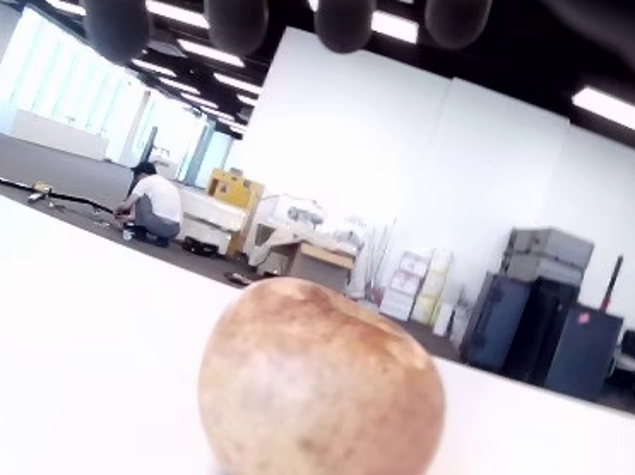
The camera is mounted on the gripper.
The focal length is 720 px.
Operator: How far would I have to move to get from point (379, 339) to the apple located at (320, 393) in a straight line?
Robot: around 2.9 centimetres
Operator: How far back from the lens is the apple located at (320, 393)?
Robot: around 20.6 centimetres
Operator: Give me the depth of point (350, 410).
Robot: around 20.6 centimetres
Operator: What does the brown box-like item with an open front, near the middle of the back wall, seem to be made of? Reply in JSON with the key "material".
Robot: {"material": "cardboard or wood"}
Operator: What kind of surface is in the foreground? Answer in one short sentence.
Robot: It is a plain white surface, like a tabletop.
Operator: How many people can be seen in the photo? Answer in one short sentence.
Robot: One person can be seen.
